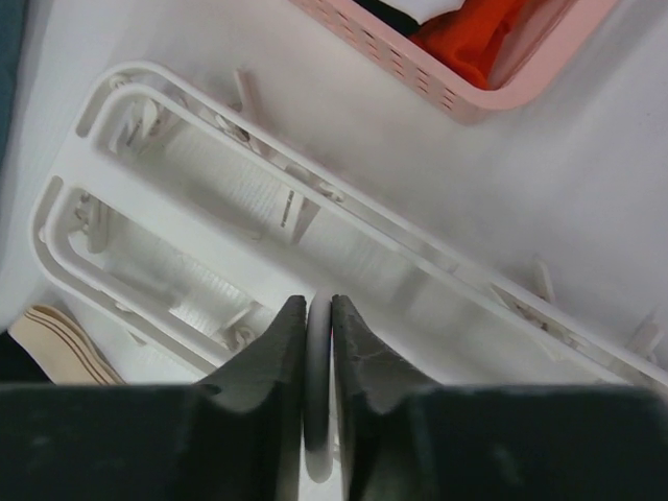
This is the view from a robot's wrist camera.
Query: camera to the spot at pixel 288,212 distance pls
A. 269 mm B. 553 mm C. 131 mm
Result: A. 269 mm
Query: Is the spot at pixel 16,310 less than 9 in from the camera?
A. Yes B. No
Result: B. No
